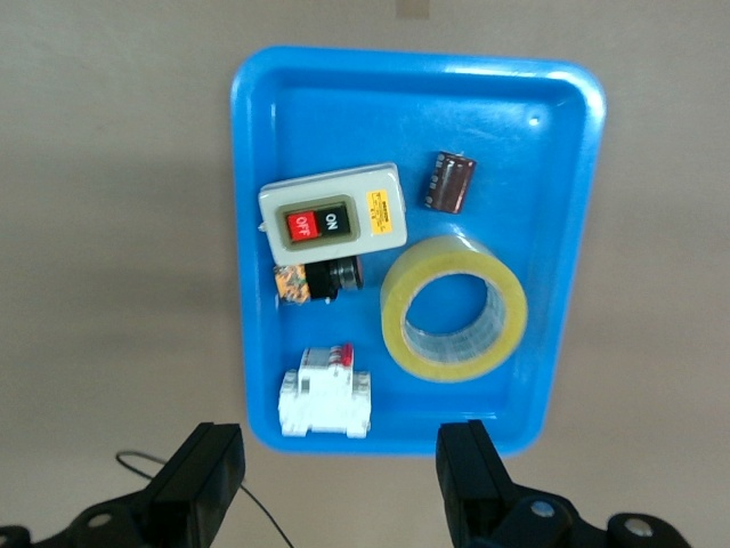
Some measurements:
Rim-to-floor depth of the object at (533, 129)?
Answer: 2.9 centimeters
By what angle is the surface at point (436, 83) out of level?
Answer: 63 deg
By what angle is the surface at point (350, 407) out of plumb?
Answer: 87 deg
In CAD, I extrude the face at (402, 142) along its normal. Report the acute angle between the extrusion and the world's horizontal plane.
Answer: 90 deg
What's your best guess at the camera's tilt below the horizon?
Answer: 72 deg
